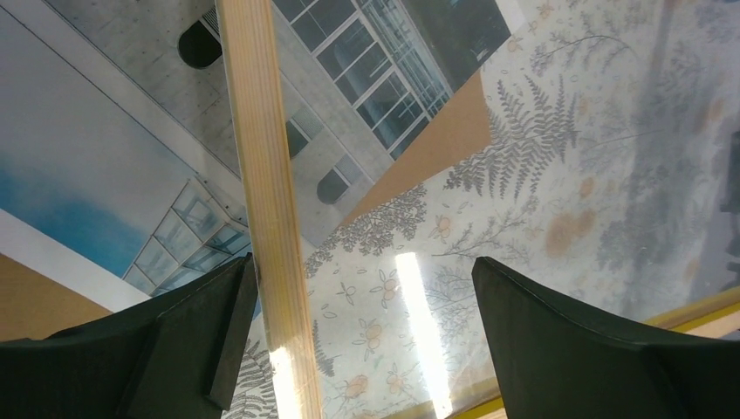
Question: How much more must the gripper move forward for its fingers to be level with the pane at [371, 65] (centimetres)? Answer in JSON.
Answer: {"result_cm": 12.2}

